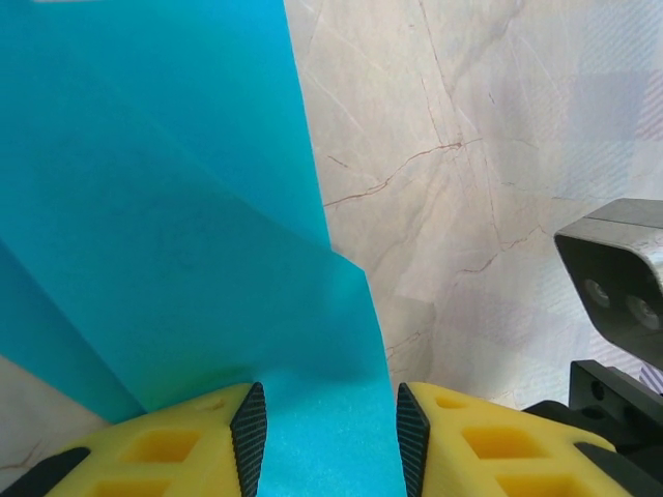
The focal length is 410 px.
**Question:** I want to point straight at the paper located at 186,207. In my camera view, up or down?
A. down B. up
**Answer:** B

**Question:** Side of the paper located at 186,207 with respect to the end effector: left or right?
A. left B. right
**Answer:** A

